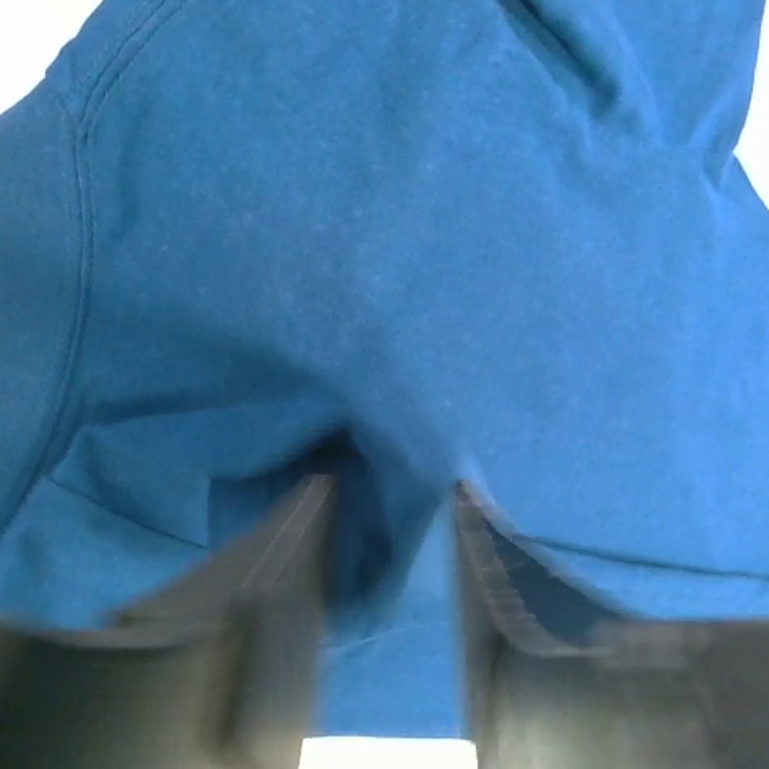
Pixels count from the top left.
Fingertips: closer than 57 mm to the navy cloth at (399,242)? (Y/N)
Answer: N
